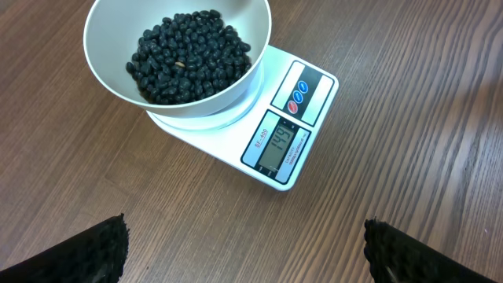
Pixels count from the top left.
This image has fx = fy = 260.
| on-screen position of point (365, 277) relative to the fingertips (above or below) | Below. |
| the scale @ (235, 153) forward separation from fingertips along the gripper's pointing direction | 17cm. |
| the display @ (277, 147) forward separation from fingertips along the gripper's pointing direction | 18cm. |
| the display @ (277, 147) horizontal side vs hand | Right. |
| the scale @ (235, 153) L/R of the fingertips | Left. |
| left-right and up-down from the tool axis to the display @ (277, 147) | 3cm right, 6cm down. |
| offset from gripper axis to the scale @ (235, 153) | 2cm left, 6cm down. |
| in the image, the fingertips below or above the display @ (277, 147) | Below. |
